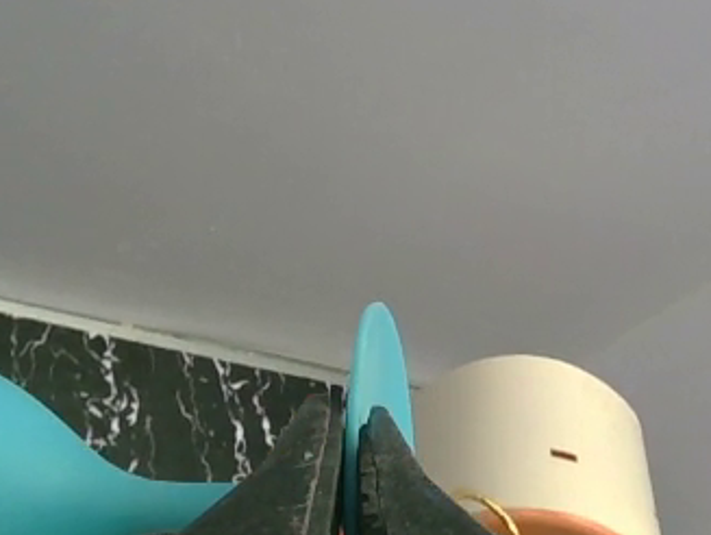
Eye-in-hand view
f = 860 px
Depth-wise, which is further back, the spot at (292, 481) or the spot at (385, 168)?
The spot at (385, 168)
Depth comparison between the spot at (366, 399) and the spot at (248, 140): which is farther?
The spot at (248, 140)
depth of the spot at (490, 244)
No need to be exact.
81 cm
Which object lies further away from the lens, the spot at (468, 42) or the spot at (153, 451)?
The spot at (153, 451)
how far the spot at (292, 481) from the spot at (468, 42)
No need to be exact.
55 cm
